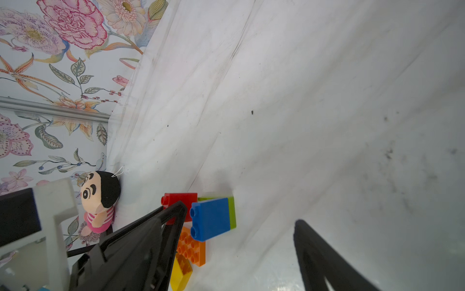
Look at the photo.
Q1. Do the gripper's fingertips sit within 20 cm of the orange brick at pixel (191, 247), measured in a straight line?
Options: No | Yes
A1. Yes

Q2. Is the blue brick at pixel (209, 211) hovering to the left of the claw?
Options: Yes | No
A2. Yes

